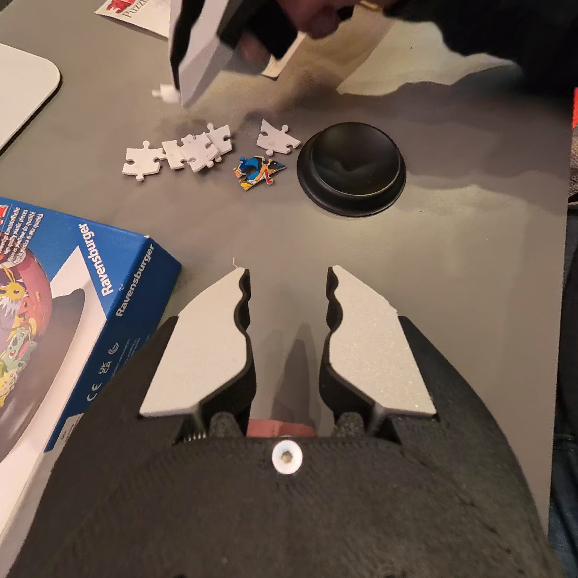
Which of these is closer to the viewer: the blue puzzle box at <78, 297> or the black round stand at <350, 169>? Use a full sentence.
In the depth comparison of the blue puzzle box at <78, 297> and the black round stand at <350, 169>, the closer one is the blue puzzle box.
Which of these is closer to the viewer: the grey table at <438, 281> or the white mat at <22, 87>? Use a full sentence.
In the depth comparison of the grey table at <438, 281> and the white mat at <22, 87>, the closer one is the grey table.
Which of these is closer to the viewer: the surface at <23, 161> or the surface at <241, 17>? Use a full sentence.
In the depth comparison of the surface at <23, 161> and the surface at <241, 17>, the closer one is the surface at <241, 17>.
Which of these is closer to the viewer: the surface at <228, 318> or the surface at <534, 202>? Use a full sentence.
In the depth comparison of the surface at <228, 318> and the surface at <534, 202>, the closer one is the surface at <228, 318>.
